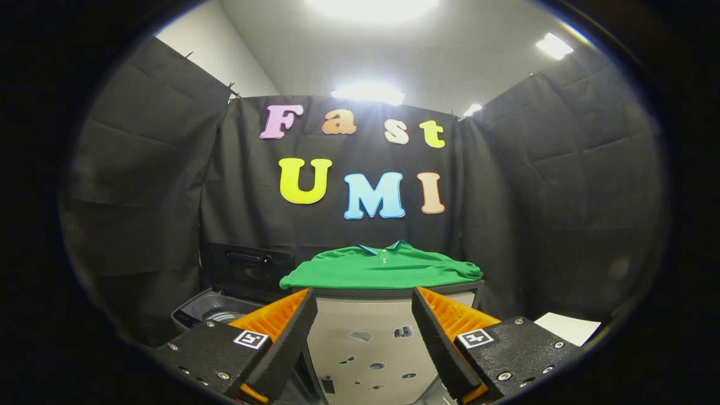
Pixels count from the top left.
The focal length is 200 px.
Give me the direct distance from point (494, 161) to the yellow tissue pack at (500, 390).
Yellow tissue pack not found.
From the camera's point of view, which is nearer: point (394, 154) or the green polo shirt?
The green polo shirt.
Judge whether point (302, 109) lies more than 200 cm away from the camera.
No.
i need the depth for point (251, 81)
Approximately 167.4 cm.
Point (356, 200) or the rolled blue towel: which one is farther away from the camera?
Not in view.
